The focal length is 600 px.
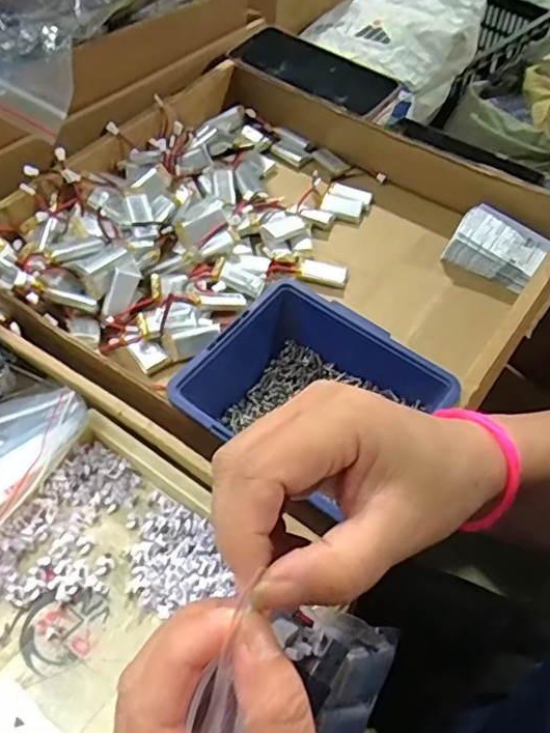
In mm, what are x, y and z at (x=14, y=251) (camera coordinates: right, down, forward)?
(-199, -88, 463)

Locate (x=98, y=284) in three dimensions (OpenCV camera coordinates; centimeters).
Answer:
(-12.9, -6.0, 44.4)

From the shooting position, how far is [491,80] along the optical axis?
1470 mm

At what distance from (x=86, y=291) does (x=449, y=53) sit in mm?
1130

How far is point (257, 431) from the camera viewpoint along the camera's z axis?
20.4 cm

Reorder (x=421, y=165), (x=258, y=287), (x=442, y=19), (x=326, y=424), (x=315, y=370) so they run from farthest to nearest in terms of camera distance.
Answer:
1. (x=442, y=19)
2. (x=421, y=165)
3. (x=258, y=287)
4. (x=315, y=370)
5. (x=326, y=424)

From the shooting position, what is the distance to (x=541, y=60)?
141.0 cm

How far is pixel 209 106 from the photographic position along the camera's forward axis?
60.1 cm

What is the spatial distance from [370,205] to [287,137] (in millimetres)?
119

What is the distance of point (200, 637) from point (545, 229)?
1.536ft

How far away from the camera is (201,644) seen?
6.92 inches

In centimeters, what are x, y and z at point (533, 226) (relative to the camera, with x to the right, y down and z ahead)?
(22.5, -12.2, 52.2)

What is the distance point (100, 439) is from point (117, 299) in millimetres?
118

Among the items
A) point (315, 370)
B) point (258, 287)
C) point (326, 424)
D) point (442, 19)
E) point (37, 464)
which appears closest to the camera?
point (326, 424)

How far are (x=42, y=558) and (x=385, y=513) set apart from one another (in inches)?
9.17

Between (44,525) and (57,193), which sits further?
(57,193)

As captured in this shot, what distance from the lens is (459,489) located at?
21.4 cm

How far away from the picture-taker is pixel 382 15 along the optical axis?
125.0 cm

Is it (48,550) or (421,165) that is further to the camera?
(421,165)

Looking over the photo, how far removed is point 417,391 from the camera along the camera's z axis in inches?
15.04

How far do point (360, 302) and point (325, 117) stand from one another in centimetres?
20.5

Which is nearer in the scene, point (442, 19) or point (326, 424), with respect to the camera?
point (326, 424)

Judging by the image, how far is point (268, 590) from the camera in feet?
0.589
